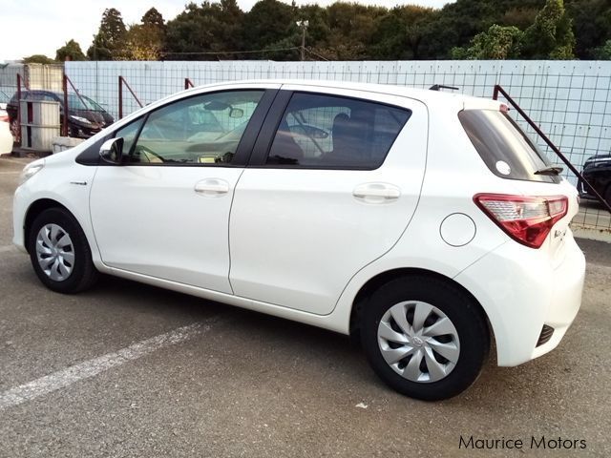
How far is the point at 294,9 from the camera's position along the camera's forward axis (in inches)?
3004

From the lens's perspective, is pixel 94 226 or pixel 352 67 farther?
pixel 352 67

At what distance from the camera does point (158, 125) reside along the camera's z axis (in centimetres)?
384

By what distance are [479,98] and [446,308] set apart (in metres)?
1.33

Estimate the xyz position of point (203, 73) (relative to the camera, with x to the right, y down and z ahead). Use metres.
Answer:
(-2.15, -3.29, 11.83)

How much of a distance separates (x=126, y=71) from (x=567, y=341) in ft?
40.2

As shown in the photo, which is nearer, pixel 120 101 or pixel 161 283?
pixel 161 283

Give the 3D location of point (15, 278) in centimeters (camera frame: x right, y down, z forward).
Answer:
(-239, 41, 461)

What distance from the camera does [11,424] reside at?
2574 mm

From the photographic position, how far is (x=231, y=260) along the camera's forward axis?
3416mm

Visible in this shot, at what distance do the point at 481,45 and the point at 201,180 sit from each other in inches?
1391

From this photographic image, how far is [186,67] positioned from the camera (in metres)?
12.0

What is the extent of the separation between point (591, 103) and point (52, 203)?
298 inches

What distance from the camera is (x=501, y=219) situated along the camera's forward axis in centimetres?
269

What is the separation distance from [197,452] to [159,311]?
1.77 m

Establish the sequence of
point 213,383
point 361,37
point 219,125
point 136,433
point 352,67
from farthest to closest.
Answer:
point 361,37
point 352,67
point 219,125
point 213,383
point 136,433

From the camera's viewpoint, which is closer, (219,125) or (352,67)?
(219,125)

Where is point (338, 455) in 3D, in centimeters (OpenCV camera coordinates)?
(15, 101, 249)

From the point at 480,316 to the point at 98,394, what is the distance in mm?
1982

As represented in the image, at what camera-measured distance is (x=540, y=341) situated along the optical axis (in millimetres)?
2797

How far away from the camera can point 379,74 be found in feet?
31.8

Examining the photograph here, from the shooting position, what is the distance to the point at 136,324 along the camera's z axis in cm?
381

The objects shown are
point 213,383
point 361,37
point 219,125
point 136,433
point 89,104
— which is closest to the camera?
point 136,433
